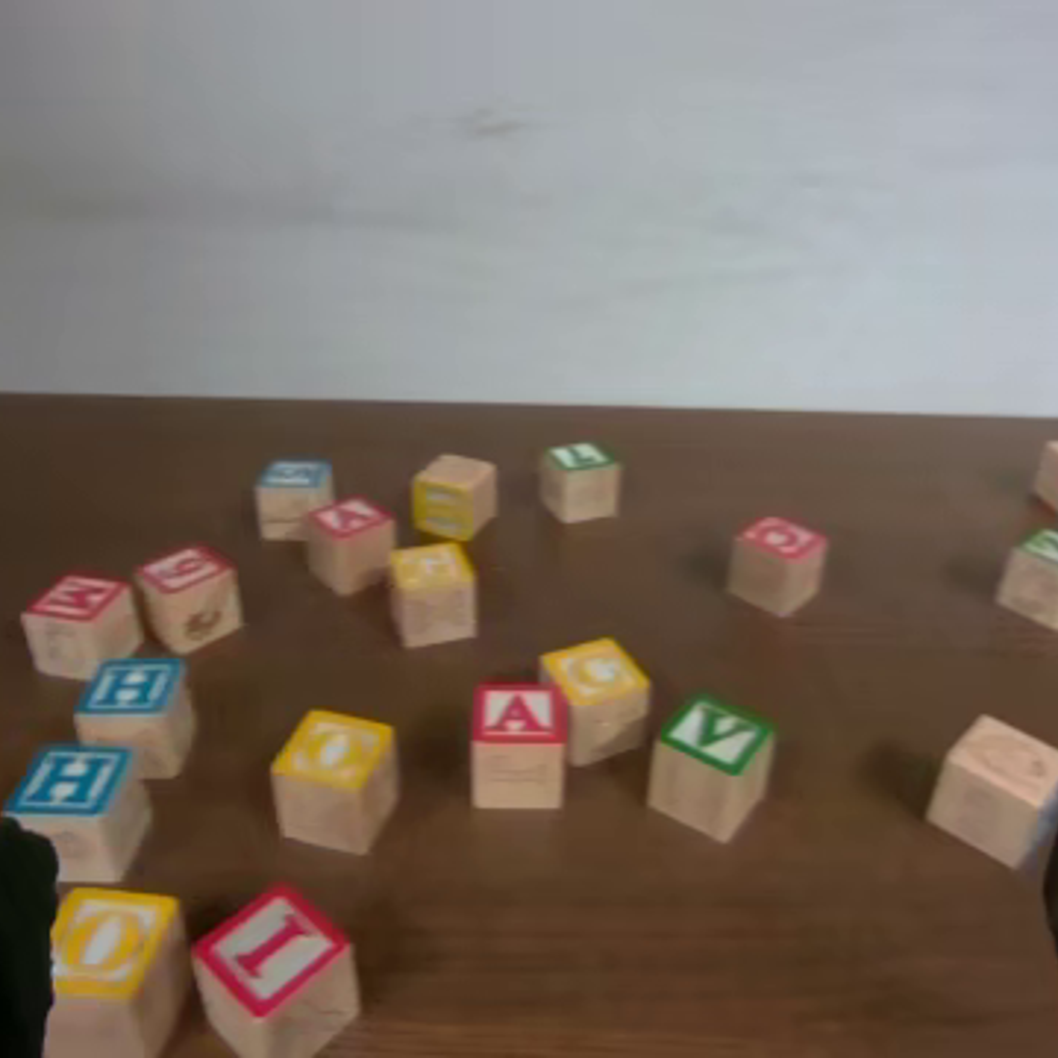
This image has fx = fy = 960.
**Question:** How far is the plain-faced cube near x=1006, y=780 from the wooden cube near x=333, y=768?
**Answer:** That's roughly 212 millimetres.

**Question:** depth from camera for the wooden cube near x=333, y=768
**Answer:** I'd estimate 300 millimetres.

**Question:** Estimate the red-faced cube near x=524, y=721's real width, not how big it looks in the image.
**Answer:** Best guess: 31 millimetres.

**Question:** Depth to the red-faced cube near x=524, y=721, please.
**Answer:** It's about 320 millimetres away.

